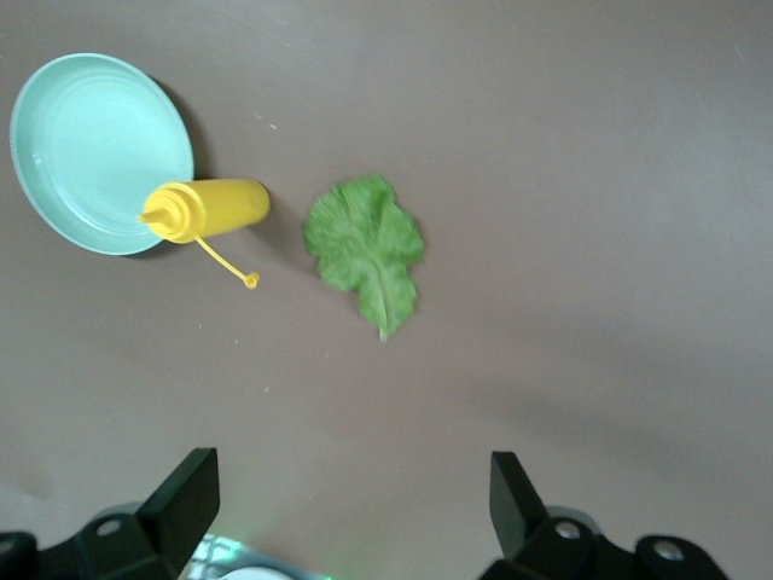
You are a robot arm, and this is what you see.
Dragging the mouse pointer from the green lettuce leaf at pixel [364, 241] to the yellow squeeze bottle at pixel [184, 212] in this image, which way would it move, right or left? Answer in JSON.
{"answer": "left"}
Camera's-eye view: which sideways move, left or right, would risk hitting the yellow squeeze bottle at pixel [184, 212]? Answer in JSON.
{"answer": "left"}
